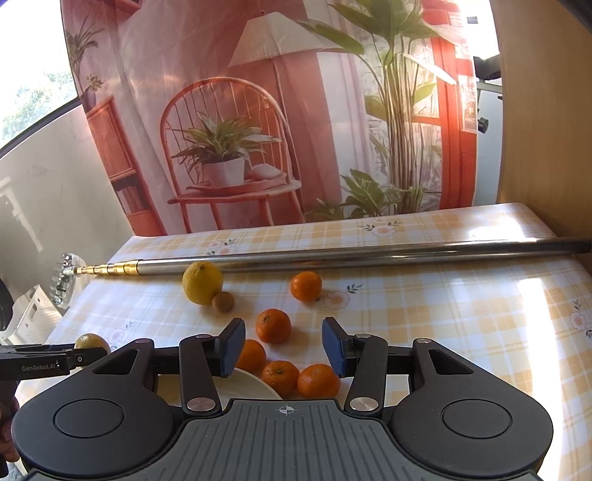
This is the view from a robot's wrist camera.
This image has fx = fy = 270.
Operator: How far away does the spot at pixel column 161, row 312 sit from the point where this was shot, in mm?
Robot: 378 millimetres
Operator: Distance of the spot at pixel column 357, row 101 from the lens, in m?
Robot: 0.578 metres
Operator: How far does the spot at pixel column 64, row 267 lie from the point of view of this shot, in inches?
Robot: 22.2 inches
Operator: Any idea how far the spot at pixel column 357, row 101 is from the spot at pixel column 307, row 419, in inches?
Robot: 27.3 inches
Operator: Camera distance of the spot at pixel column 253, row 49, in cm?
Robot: 54.2 centimetres
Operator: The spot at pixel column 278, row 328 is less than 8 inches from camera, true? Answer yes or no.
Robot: no
